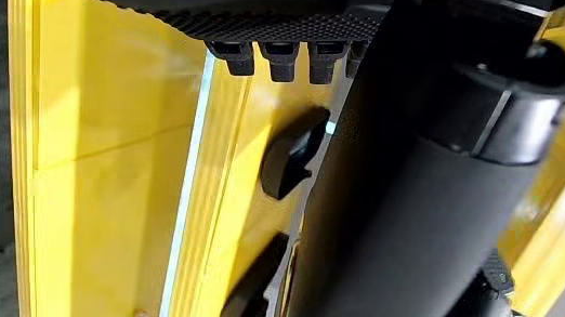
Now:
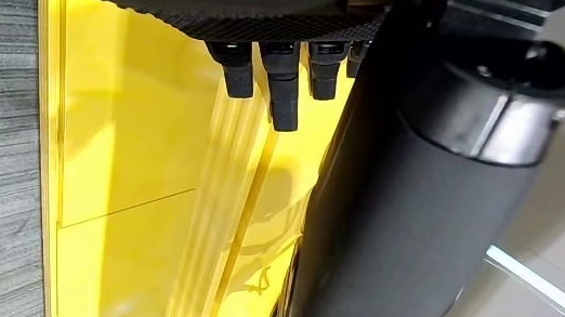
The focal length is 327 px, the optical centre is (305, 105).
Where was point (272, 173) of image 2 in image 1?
hidden
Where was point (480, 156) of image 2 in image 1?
on the gripper
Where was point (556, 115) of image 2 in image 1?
on the gripper
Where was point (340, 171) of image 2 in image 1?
on the gripper
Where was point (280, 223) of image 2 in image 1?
hidden
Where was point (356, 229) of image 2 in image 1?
on the gripper
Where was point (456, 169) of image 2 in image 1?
on the gripper
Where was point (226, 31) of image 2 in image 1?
on the gripper
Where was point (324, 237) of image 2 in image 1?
on the gripper
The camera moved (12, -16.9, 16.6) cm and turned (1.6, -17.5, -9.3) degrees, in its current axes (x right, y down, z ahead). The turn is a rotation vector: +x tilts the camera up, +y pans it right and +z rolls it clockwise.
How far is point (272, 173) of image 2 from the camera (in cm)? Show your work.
Match in image 1: hidden, so can't triangulate
Depth ≈ 22.4 cm
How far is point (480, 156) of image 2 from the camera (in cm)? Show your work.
Match in image 1: it moves with the camera, so can't triangulate
Depth ≈ 5.2 cm
